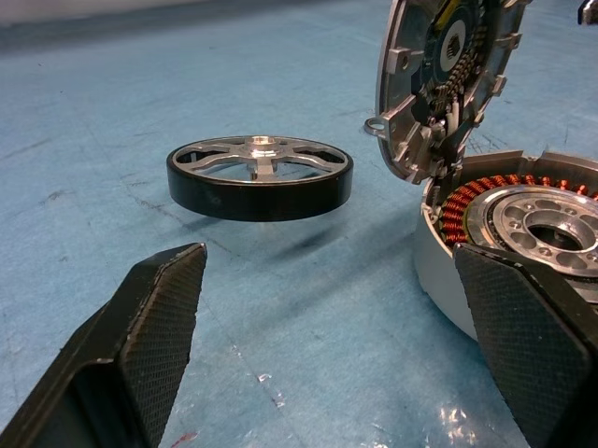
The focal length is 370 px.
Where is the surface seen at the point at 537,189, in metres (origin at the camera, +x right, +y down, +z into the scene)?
(0.093, -0.015, 0.142)

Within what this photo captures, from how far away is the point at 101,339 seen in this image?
0.197ft

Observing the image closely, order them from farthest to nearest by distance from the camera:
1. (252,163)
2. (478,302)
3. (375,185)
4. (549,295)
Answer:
(375,185) > (252,163) > (478,302) > (549,295)

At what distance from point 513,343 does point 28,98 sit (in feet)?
1.195

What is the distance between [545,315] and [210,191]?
106 mm

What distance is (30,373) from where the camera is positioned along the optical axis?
117 millimetres

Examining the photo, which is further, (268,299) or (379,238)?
(379,238)

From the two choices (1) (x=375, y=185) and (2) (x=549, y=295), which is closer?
(2) (x=549, y=295)

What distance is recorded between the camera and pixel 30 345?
125mm

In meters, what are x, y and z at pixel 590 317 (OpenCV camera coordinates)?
(0.050, 0.016, 0.063)

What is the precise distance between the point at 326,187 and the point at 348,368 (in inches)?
2.56

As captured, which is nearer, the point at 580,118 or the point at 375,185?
the point at 375,185

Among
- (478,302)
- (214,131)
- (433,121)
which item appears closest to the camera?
(478,302)

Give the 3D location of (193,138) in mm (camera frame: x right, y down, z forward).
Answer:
(-68, -57, 233)

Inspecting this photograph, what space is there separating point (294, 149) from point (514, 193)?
9.5cm

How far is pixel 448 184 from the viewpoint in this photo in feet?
0.490

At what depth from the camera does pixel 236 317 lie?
5.21 inches

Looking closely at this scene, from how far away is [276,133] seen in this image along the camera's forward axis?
23.7 cm

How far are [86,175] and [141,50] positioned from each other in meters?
0.246

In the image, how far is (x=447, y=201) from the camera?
0.144 meters

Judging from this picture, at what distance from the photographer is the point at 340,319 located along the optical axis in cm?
13.1

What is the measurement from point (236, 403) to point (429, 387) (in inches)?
2.32

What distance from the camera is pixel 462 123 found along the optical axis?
5.55 inches
